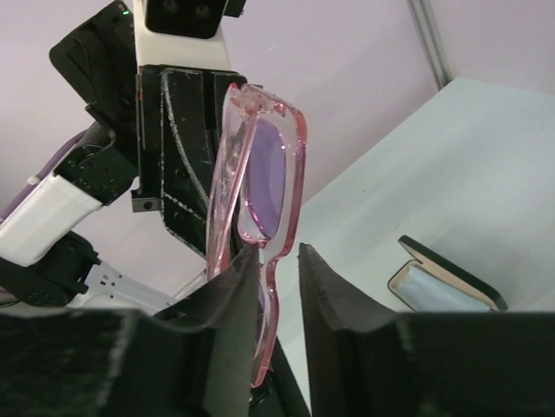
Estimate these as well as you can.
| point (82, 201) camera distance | 0.337 m. |
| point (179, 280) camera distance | 0.912 m. |
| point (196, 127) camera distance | 0.201 m. |
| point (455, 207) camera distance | 0.605 m. |
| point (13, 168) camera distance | 0.666 m. |
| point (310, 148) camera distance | 0.846 m. |
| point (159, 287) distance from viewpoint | 0.905 m. |
